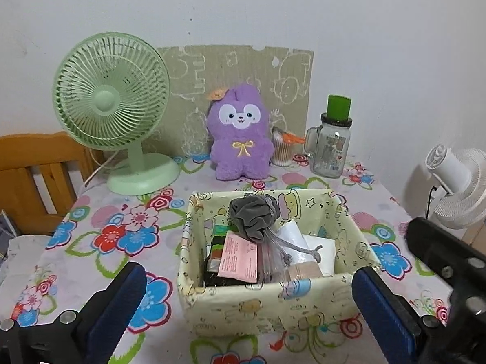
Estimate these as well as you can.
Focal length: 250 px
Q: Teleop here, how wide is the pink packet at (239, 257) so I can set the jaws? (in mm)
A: 40 millimetres
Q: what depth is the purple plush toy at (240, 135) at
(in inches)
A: That's 20.3 inches.
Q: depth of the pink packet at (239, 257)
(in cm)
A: About 26.6 centimetres.
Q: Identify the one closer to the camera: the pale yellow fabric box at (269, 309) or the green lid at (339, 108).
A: It looks like the pale yellow fabric box is nearer.
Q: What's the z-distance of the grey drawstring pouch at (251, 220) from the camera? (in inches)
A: The depth is 11.1 inches.
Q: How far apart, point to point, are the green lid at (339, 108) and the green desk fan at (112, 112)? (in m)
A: The distance is about 0.438 metres.
